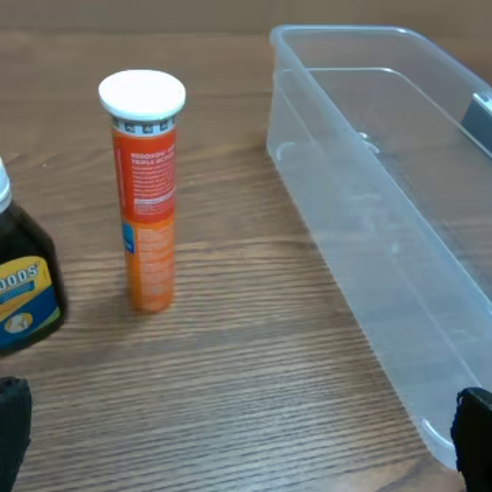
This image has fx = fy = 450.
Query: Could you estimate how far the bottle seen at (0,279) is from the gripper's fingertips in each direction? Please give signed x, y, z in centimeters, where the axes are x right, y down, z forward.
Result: (-10.7, -1.9, 10.3)
